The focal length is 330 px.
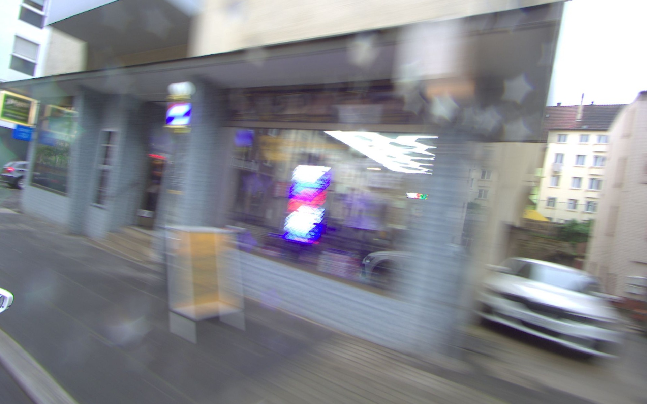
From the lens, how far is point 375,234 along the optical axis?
4935 mm

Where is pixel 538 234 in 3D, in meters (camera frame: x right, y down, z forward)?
(22.95, 2.44, 35.72)

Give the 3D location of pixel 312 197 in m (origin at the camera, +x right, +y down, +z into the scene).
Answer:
(-0.17, -0.19, 4.68)

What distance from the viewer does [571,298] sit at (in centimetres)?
561

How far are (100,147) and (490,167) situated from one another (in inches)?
331

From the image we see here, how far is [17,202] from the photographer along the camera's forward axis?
39.6 ft

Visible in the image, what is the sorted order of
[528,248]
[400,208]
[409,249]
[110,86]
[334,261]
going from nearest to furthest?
1. [409,249]
2. [334,261]
3. [110,86]
4. [400,208]
5. [528,248]

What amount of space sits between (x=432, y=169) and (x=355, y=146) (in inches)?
198

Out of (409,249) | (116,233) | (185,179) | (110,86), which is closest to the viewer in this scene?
(409,249)

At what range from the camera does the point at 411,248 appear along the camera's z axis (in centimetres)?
376

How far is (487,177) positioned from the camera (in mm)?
5534

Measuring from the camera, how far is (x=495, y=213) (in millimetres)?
7165

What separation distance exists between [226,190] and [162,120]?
3.41m

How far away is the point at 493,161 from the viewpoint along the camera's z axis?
5623mm

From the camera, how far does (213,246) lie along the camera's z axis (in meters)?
3.75

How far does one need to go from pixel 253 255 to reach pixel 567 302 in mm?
5087

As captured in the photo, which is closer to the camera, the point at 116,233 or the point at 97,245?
the point at 97,245

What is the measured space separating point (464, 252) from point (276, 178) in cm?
441

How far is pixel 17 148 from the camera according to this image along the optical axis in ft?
69.5

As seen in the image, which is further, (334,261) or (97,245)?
(97,245)

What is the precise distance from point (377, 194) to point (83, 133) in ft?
22.9

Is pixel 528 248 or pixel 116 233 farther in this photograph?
pixel 528 248

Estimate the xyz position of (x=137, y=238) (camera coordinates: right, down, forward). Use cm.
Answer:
(-404, 57, 717)
